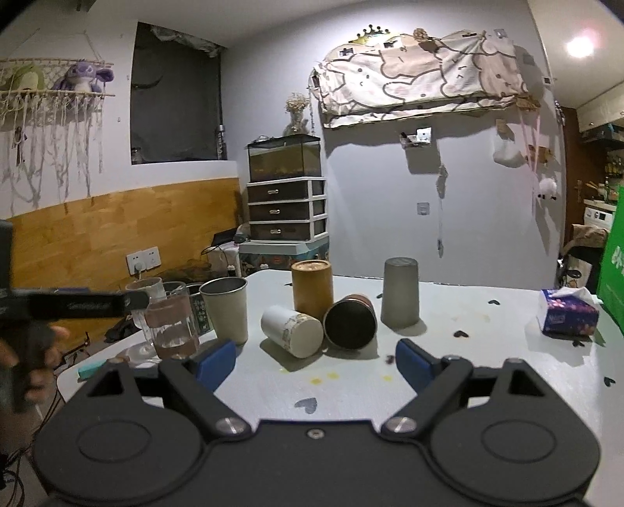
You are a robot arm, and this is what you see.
### Which of the white cup at 291,332 and the point at 195,100 is at the front, depth-wise?
the white cup at 291,332

### Compared to the upright metal cup at 226,308, how much farther from the lens is the point at 219,36? Measure in centimetres. No need to be exact.
roughly 76 centimeters

### Which is the more distant of the point at 74,253 and the point at 304,27?
the point at 304,27

### Which one is closer to the lens, the tan canister at 312,291 or the point at 325,445, in this image?
the point at 325,445

### Camera distance of the grey cup at 402,291? Measure in centimetres. No need to be exact.
roughly 49 centimeters

### How far from the camera would you say the point at 491,321 is? Measure in centimetres. No need to be exact.
roughly 47 centimeters

### Give me the range from the camera to the point at 229,153. Measure in centimetres. No need to be exact.
roughly 157 centimeters

